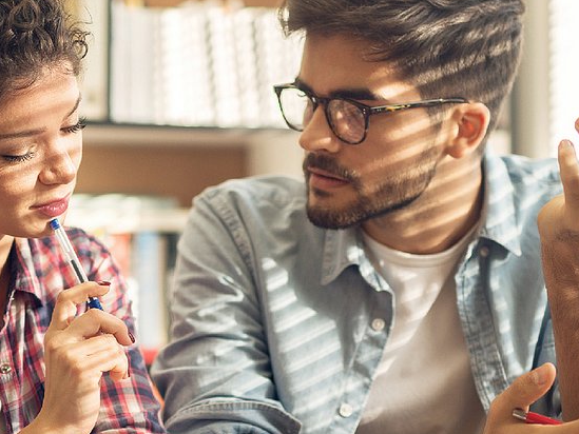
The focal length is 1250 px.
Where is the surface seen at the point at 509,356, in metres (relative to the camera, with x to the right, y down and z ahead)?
(0.24, 0.15, 1.38)

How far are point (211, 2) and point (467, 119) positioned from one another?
103cm

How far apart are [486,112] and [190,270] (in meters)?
0.39

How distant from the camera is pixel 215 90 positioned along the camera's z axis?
2347 millimetres

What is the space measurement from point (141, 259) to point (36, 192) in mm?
1196

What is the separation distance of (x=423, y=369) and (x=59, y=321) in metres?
0.47

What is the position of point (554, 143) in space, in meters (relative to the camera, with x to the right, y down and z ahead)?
(0.48, -0.14, 2.37)

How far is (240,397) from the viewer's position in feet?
4.32

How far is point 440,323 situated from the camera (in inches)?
56.0

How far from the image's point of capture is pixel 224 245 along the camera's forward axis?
1.42 meters

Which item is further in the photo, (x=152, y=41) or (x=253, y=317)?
(x=152, y=41)

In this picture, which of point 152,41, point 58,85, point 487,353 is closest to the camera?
point 58,85

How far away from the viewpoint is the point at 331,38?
141 centimetres

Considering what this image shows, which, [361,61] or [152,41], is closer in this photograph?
[361,61]

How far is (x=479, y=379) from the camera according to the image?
1.38 metres

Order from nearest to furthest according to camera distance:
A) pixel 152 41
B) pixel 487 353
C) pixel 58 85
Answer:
pixel 58 85
pixel 487 353
pixel 152 41

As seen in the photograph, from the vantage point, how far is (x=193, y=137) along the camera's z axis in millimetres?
2442

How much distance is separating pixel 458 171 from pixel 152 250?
98cm

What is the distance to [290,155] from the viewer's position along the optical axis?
2454 millimetres

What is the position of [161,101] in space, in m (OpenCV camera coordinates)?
(-0.24, -0.22, 2.31)

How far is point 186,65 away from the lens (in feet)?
7.61

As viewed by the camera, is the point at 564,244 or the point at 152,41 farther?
the point at 152,41

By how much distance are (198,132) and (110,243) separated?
0.27m
